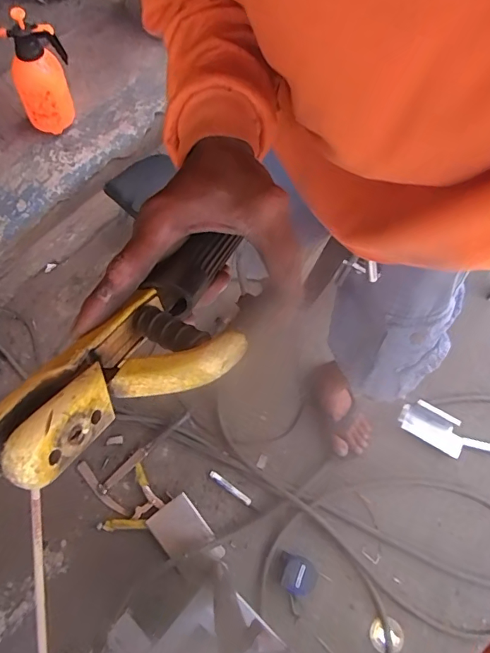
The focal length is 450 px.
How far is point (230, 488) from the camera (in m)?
1.03
